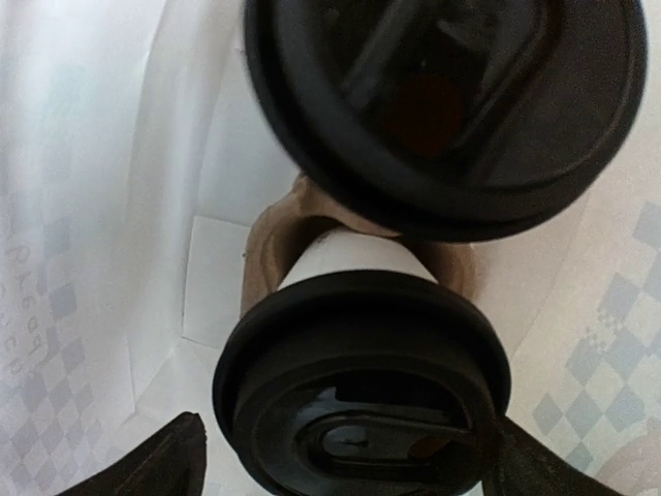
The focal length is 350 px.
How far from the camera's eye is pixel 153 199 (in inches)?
7.58

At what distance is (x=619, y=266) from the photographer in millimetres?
182

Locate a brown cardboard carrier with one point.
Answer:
(271, 243)

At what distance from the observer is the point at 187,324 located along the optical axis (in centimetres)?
22.4

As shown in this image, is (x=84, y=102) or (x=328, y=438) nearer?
(x=328, y=438)

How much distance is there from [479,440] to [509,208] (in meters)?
0.06

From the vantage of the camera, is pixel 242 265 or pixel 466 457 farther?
pixel 242 265

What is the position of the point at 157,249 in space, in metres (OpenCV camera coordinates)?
(-0.118, -0.006, 0.204)

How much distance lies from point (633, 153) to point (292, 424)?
23.4cm

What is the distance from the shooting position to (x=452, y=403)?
0.07 meters

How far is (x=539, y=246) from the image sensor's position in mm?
183

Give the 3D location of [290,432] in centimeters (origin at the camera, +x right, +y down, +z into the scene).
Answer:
(-1.2, 4.2, 7.6)

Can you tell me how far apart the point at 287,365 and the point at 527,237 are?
0.17 m

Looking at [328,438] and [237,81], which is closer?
[328,438]

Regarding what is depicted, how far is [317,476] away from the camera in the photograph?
0.08 m

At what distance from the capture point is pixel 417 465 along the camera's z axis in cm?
8.4

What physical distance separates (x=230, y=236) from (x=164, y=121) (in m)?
0.08

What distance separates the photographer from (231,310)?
0.708ft
